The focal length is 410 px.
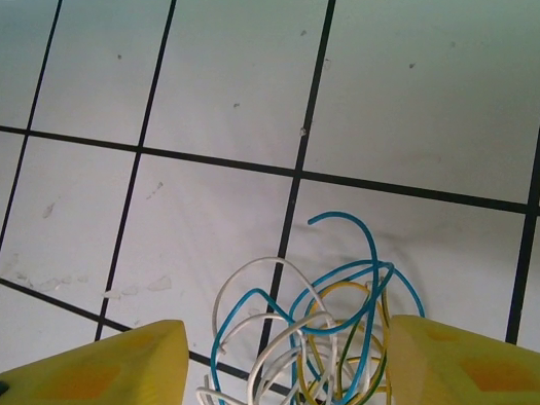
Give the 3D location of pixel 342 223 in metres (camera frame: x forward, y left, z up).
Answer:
(0.186, -0.033, -0.010)

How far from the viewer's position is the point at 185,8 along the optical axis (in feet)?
0.77

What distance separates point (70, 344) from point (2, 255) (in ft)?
0.28

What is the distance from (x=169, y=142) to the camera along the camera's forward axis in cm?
23.0

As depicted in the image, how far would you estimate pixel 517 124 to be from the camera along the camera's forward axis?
6.38 inches

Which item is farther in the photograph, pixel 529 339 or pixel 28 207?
pixel 28 207

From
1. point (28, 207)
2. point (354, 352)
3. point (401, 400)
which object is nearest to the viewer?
point (401, 400)

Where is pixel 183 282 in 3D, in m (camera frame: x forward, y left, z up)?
(0.216, 0.045, -0.042)

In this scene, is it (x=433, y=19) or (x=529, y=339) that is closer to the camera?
(x=529, y=339)

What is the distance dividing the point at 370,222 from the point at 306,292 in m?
0.04

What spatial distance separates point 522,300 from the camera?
15.6 centimetres

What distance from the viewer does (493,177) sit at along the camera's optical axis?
164 millimetres

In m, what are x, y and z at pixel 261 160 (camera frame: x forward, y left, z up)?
(0.206, 0.004, 0.021)

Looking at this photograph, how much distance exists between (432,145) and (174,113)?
0.14 meters

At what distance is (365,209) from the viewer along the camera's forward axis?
0.599ft

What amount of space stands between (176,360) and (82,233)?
0.18m

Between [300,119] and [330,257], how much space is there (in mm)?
69

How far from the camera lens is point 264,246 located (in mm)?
200

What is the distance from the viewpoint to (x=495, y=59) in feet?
0.55

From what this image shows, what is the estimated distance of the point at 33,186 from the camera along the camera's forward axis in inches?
10.59

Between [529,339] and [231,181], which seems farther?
[231,181]

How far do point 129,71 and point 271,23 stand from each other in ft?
0.31

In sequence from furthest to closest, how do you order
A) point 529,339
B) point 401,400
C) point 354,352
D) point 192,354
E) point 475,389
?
point 192,354 → point 354,352 → point 529,339 → point 401,400 → point 475,389
